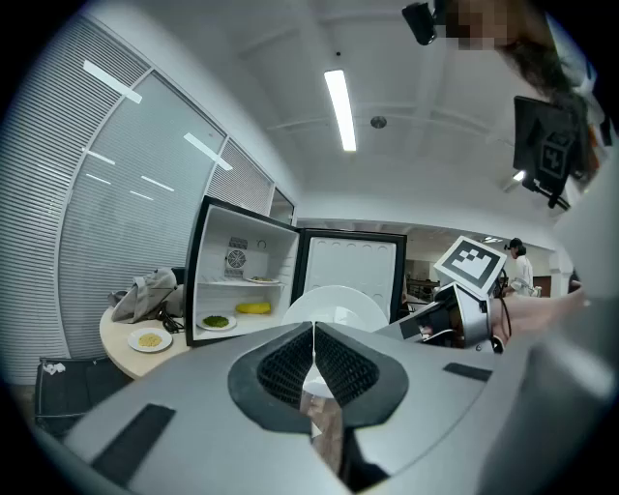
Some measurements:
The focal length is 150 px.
distant one of the plate seen at 338,302, the point at 441,224 ... The point at 441,224
the point at 327,207-the point at 321,361 closer to camera ... The point at 321,361
depth margin the point at 385,188 over the point at 179,243 ... 1.6 m
